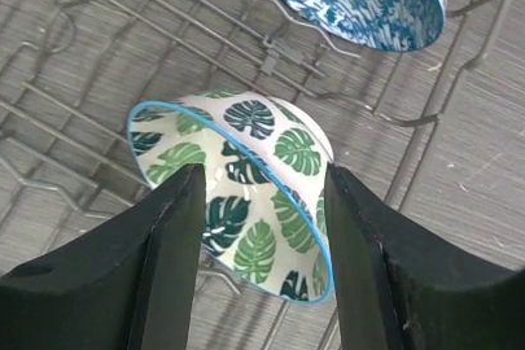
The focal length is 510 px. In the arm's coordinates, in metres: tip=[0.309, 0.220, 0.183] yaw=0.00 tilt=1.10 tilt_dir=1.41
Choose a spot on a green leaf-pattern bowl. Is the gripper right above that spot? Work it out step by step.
Green leaf-pattern bowl: at (265, 154)
Where the gripper would land: (185, 199)
Error right in the picture ≈ 0.012 m
Error up in the picture ≈ 0.012 m
Picture right, in the arm's axes = (cos(yaw), sin(yaw)) = (cos(0.00), sin(0.00)) = (1.000, 0.000)
Picture up, in the arm's axes = (-sin(yaw), cos(yaw)) = (0.000, 1.000)
Move = error right × picture right + error up × picture up = 0.012 × (1.000, 0.000) + 0.012 × (0.000, 1.000) = (0.012, 0.012) m
New position = tip + move = (0.309, 0.220) + (0.012, 0.012) = (0.321, 0.232) m
Length of the move = √(0.012² + 0.012²) = 0.017 m
Lined up (within 0.02 m)? 0.017 < 0.02, so yes
